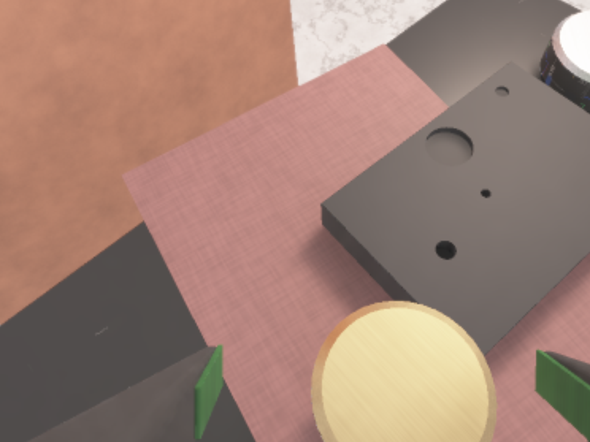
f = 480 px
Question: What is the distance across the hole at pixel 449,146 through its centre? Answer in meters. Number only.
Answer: 0.033

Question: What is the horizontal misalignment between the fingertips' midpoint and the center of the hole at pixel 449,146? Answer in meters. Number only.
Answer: 0.178

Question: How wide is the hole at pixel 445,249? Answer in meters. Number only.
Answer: 0.013

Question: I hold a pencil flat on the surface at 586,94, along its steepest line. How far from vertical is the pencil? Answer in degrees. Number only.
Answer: 0

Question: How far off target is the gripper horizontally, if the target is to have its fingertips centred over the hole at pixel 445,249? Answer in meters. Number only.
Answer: 0.104

